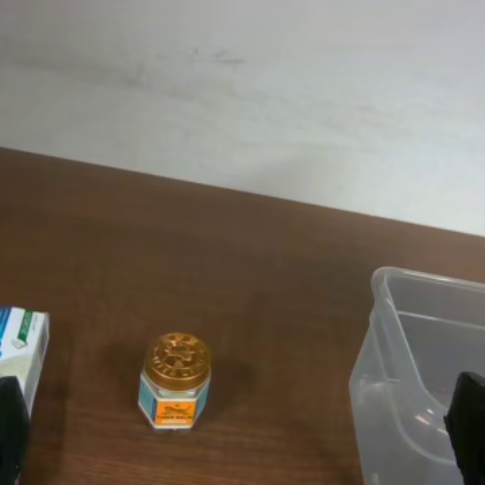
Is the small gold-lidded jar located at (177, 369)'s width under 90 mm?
Yes.
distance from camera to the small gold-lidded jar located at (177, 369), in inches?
10.0
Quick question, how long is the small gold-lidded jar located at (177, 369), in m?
0.059
